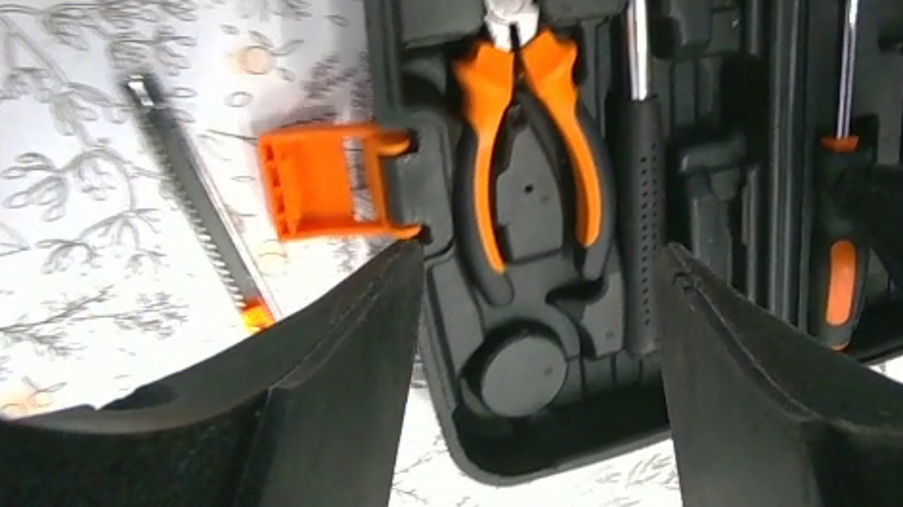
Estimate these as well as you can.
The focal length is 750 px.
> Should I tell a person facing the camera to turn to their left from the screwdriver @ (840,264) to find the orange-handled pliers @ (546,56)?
no
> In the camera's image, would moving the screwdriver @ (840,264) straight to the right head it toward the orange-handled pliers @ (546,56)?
no
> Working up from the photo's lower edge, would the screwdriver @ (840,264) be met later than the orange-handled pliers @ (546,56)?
no
